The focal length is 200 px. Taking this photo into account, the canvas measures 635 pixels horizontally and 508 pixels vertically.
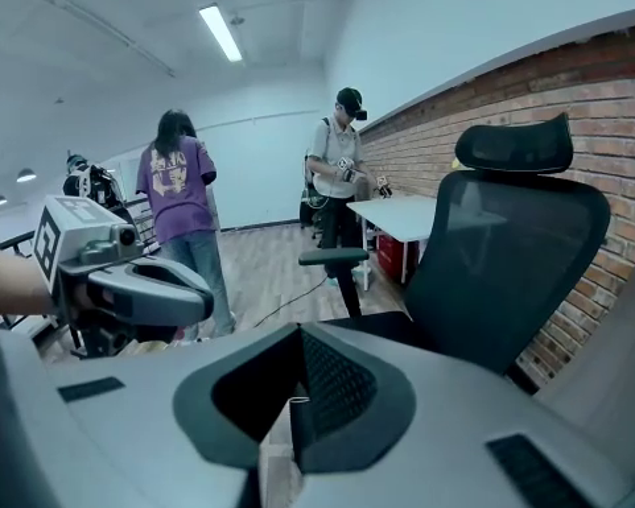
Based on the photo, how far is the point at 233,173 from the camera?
11.093 ft

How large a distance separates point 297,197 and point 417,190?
258.8 cm

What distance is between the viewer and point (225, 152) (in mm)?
3197

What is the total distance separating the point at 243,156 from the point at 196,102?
1482mm

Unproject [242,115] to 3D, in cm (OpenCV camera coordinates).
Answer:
(-136.2, -252.6, 295.6)

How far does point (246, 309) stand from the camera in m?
1.63

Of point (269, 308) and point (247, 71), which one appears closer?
point (269, 308)

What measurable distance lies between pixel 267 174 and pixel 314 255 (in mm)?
3266

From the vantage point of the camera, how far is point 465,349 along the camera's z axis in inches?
18.97

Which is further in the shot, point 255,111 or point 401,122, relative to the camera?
point 255,111

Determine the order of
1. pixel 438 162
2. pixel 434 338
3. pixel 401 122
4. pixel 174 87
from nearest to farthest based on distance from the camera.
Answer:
pixel 434 338 → pixel 438 162 → pixel 401 122 → pixel 174 87

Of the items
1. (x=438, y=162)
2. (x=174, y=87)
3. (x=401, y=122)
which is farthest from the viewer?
(x=174, y=87)

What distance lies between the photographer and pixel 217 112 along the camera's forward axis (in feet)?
9.38

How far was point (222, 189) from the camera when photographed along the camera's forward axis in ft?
11.44

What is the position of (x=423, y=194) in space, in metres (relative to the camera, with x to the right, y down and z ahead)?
(0.835, -0.443, 1.433)

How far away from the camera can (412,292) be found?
73.5 cm

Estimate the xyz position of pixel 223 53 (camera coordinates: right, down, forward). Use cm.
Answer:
(-160.5, -349.6, 221.6)

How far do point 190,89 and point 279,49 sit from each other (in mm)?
1866

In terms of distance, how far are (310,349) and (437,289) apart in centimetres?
66.6

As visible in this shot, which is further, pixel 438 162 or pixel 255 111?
pixel 255 111

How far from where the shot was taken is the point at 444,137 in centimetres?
104.0

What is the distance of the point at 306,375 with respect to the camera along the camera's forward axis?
97 millimetres

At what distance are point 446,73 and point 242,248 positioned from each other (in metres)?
3.03
